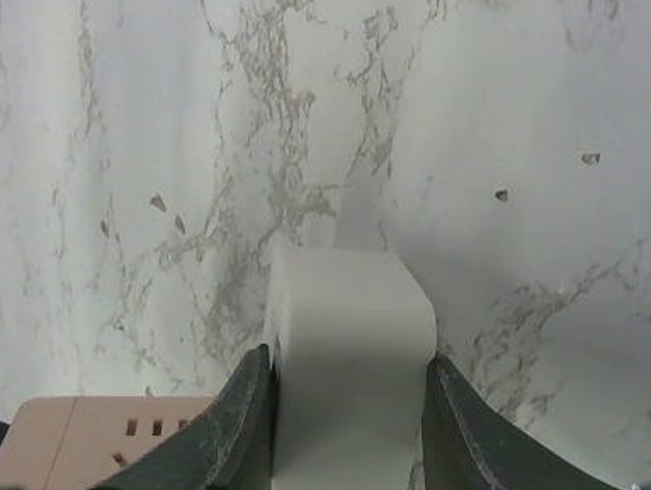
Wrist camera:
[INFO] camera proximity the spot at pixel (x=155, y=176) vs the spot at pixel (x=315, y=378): the spot at pixel (x=315, y=378)
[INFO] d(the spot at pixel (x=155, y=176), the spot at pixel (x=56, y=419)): 13 cm
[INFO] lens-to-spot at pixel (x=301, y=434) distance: 14 cm
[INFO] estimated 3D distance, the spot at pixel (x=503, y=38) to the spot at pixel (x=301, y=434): 10 cm
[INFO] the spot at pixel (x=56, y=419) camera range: 17 cm
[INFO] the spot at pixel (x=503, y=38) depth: 14 cm
